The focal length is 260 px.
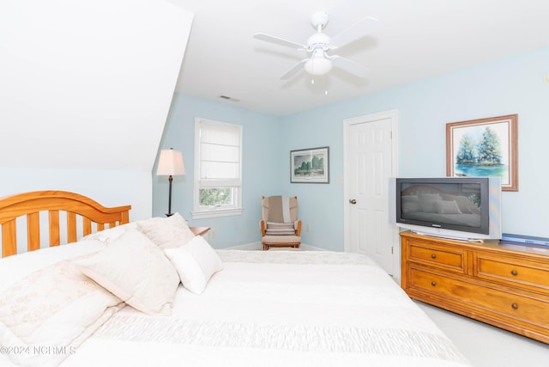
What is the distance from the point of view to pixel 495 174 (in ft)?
8.75

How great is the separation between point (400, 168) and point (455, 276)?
1444mm

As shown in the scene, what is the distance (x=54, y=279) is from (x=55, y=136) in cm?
118

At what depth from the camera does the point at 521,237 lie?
2.42 m

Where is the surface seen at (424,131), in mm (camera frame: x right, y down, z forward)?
(1836, -631, 3213)

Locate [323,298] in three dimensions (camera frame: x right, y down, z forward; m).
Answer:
(0.26, 0.61, 1.40)

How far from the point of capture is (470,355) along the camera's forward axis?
1976mm

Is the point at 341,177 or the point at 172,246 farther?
the point at 341,177

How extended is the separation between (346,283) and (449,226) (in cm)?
164

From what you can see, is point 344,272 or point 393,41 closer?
point 344,272

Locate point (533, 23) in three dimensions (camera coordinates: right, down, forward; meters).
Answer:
(2.03, -1.25, 2.05)

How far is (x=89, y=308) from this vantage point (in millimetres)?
1117

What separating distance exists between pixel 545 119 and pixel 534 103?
175mm

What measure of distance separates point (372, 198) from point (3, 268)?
12.0ft

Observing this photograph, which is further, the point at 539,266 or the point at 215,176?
the point at 215,176

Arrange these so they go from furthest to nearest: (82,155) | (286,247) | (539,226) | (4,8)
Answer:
(286,247) → (539,226) → (82,155) → (4,8)

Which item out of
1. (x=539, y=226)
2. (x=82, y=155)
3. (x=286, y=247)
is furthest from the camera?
(x=286, y=247)

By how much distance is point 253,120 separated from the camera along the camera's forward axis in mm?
4672

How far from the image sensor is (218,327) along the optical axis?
1.14 meters

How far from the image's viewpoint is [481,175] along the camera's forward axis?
274 cm

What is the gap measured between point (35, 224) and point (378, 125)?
146 inches

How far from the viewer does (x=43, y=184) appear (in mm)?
1872

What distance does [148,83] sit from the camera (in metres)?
2.01
